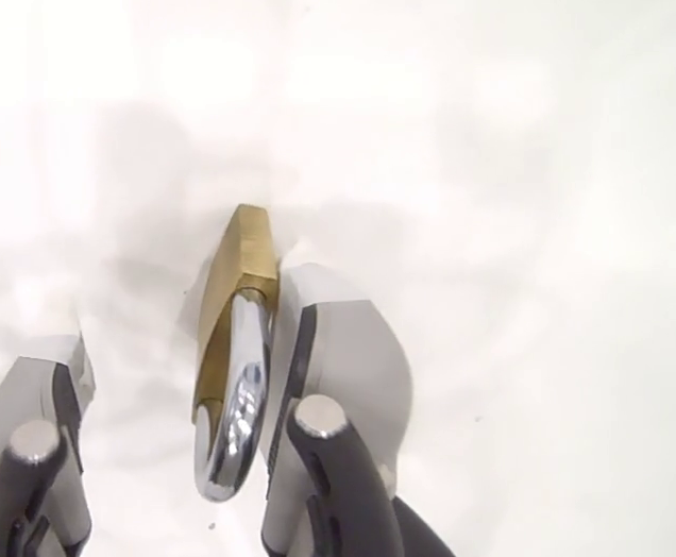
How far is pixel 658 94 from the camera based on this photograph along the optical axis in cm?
12.8

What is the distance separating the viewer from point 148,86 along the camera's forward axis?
106mm

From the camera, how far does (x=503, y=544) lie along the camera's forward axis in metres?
0.22

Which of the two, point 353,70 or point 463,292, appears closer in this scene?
point 353,70

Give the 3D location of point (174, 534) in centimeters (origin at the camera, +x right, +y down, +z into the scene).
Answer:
(-6.4, 10.5, 19.5)

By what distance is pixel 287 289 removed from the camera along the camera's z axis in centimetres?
10.2

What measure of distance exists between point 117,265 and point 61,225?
0.02 meters

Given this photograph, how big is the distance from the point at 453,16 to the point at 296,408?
8.4 cm

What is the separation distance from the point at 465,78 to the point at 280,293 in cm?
6.0

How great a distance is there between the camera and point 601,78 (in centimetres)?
12.4

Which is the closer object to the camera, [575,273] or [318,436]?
[318,436]

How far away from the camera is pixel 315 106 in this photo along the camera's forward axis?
0.12 m

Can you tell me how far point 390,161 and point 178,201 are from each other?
0.05 m

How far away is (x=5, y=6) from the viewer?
9.2 centimetres

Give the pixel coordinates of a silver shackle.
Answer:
(243,412)

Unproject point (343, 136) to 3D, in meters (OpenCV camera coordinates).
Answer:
(0.001, -0.031, 0.121)

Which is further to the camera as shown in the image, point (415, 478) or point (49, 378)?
point (415, 478)

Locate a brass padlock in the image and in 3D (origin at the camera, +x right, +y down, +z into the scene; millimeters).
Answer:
[235,275], at (-20, -1, 104)

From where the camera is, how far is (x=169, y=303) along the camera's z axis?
0.447ft
